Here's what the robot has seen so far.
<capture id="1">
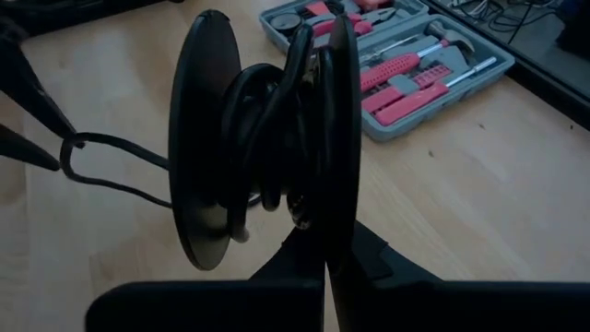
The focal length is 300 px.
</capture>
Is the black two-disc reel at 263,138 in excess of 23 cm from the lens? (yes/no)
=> No.
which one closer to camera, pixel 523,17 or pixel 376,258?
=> It's pixel 376,258.
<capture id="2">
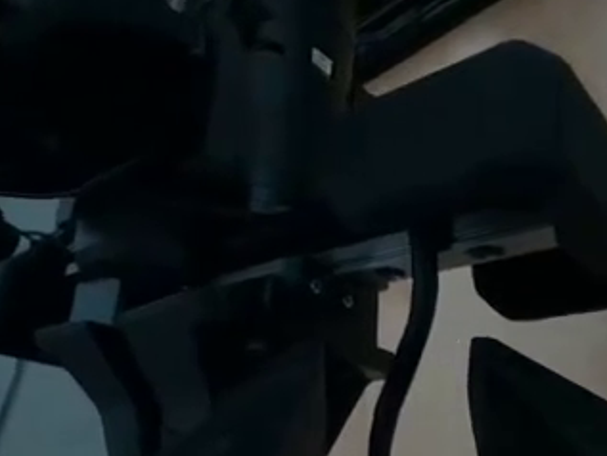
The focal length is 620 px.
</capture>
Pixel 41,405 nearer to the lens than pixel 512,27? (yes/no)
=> No.
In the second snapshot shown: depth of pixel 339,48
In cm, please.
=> That's 17.1 cm.
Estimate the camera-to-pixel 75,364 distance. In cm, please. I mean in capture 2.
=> Depth: 14.6 cm.
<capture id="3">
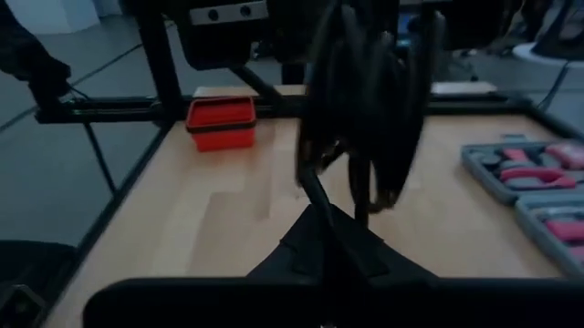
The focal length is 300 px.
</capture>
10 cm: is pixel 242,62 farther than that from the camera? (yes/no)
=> Yes.
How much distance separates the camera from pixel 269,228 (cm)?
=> About 36.8 cm from the camera.
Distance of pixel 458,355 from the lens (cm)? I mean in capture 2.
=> 31.6 cm.
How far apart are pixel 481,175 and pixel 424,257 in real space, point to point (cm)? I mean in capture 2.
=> 2.6 cm
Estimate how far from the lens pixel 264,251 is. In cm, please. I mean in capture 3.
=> Its depth is about 33.9 cm.
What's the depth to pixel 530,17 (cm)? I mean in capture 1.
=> The depth is 183.5 cm.
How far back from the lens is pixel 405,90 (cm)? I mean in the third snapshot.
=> 8.8 cm.
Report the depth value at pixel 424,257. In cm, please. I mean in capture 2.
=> 10.6 cm, roughly.
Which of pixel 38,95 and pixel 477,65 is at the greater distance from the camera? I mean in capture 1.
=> Pixel 477,65, I'd say.
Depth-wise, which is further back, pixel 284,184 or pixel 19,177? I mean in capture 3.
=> pixel 19,177
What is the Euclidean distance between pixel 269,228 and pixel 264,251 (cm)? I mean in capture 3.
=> Straight line: 3.5 cm.
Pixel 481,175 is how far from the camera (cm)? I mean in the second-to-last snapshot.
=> The camera is 8.4 cm from pixel 481,175.
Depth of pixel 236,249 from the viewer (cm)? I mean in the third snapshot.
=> I'd estimate 34.2 cm.
